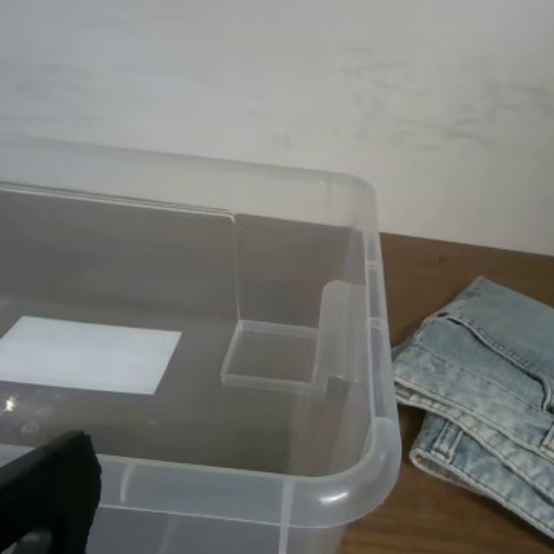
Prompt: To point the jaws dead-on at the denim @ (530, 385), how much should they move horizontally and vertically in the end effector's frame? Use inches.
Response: 5.3 inches to the right, 5.7 inches down

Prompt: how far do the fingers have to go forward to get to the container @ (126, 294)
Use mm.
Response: About 288 millimeters

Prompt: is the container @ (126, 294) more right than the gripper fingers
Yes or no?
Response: No

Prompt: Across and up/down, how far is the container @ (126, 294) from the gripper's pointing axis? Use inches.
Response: 6.8 inches to the left, 4.4 inches down

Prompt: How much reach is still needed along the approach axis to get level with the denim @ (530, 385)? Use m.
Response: About 0.217 meters

